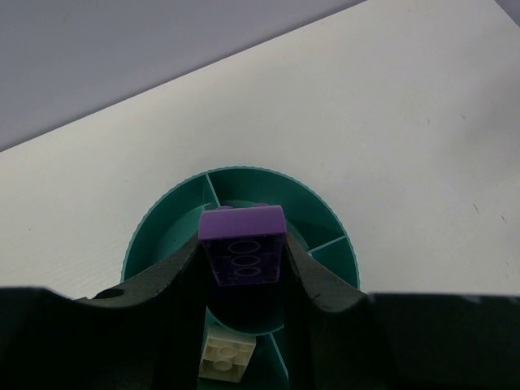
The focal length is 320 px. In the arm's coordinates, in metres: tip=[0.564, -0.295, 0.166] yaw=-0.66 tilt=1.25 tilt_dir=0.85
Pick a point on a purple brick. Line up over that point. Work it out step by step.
Purple brick: at (242, 230)
Where the gripper would land: (246, 234)
Gap right in the image: about -0.006 m
Gap up in the image: about -0.007 m
Image right, in the arm's axes = (cos(yaw), sin(yaw)) = (cos(-0.66), sin(-0.66)) = (0.790, -0.613)
Image up, in the arm's axes = (-sin(yaw), cos(yaw)) = (0.613, 0.790)
Move = gap right * image right + gap up * image up = -0.006 * (0.790, -0.613) + (-0.007) * (0.613, 0.790) = (-0.009, -0.002) m
Goal = tip + move = (0.564, -0.295) + (-0.009, -0.002) = (0.555, -0.297) m
Length of the move = sqrt((-0.009)^2 + (-0.002)^2) = 0.009 m
Lined up already (within 0.02 m)? 0.009 < 0.02, so yes
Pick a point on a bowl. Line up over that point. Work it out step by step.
Bowl: at (162, 231)
Where the gripper would land: (246, 234)
Gap right in the image: about -0.051 m
Gap up in the image: about 0.023 m
Image right, in the arm's axes = (cos(yaw), sin(yaw)) = (cos(-0.66), sin(-0.66)) = (0.790, -0.613)
Image up, in the arm's axes = (-sin(yaw), cos(yaw)) = (0.613, 0.790)
Move = gap right * image right + gap up * image up = -0.051 * (0.790, -0.613) + 0.023 * (0.613, 0.790) = (-0.026, 0.049) m
Goal = tip + move = (0.564, -0.295) + (-0.026, 0.049) = (0.538, -0.246) m
Length of the move = sqrt((-0.026)^2 + 0.049^2) = 0.055 m
Lined up already (within 0.02 m)? 0.055 >= 0.02, so no
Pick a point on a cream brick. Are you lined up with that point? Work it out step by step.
Cream brick: at (228, 357)
Where the gripper would land: (246, 234)
Gap right in the image: about 0.002 m
Gap up in the image: about -0.062 m
Image right, in the arm's axes = (cos(yaw), sin(yaw)) = (cos(-0.66), sin(-0.66)) = (0.790, -0.613)
Image up, in the arm's axes = (-sin(yaw), cos(yaw)) = (0.613, 0.790)
Move = gap right * image right + gap up * image up = 0.002 * (0.790, -0.613) + (-0.062) * (0.613, 0.790) = (-0.036, -0.050) m
Goal = tip + move = (0.564, -0.295) + (-0.036, -0.050) = (0.528, -0.345) m
Length of the move = sqrt((-0.036)^2 + (-0.050)^2) = 0.062 m
Lined up (within 0.02 m)? 0.062 >= 0.02, so no
